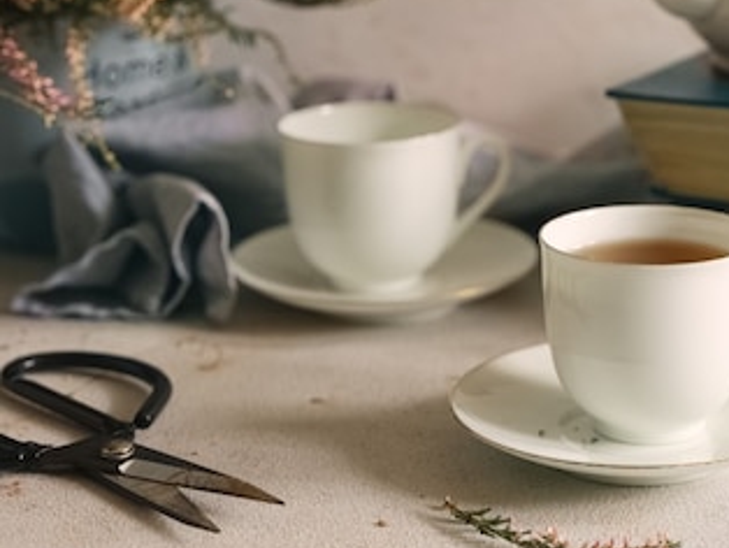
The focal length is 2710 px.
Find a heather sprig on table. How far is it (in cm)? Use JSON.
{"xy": [560, 542], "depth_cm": 99.9}
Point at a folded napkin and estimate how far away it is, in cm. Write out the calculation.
Location: (128, 242)
Edges: (52, 217), (231, 275)
Size in pixels = √((231 − 52)² + (275 − 217)²) = 188 px
True size ≈ 8.9 cm
Depth = focal length × true size / size in pixels = 2710 × 8.9 / 188 = 128.3 cm
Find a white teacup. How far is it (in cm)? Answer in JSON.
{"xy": [660, 314], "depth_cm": 103.8}
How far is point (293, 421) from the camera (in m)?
1.13
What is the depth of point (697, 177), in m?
1.26
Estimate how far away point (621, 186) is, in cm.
136.1
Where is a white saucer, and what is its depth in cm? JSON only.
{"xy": [581, 451], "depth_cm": 105.0}
